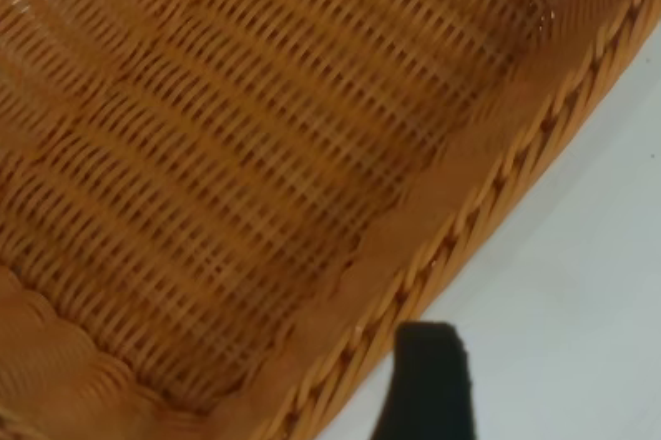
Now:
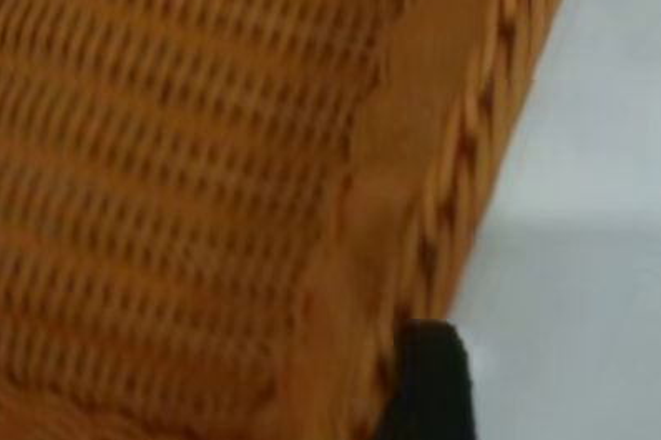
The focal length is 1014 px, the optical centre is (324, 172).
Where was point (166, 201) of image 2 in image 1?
[217, 229]
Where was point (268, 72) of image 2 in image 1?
[322, 170]
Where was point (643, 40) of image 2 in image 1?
[582, 250]
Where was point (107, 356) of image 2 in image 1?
[130, 320]
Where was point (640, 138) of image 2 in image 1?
[558, 314]
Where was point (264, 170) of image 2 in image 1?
[294, 234]
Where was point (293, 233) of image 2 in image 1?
[297, 284]
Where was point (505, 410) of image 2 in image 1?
out of view
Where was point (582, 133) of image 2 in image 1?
[520, 295]
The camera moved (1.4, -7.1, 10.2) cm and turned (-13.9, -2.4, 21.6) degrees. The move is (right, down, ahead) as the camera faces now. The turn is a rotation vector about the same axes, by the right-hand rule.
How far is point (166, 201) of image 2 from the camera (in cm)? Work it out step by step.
Same point in image 1: (217, 229)
Lens distortion: small
Without the rotation = (217, 229) rotated by (13.9, 2.4, -21.6) degrees = (240, 15)
Disparity in y = 15 - 201 = -186 px
Pixels from centre = 15 - 172 = -157 px
Depth = (focal length * move down - pixels from centre * move ahead) / disparity = (1014 * (-7.1) - (-157) * 10.2) / (-186) = (-7199.4 - (-1601.4)) / (-186) = -5598 / (-186) = 30.1 cm
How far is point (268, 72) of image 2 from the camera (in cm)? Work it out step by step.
Same point in image 1: (322, 170)
Lens distortion: small
Without the rotation = (322, 170) rotated by (13.9, 2.4, -21.6) degrees = (317, -82)
Disparity in y = -82 - 72 = -154 px
Pixels from centre = -82 - 172 = -254 px
Depth = (focal length * move down - pixels from centre * move ahead) / disparity = (1014 * (-7.1) - (-254) * 10.2) / (-154) = (-7199.4 - (-2590.8)) / (-154) = -4608.6 / (-154) = 29.9 cm
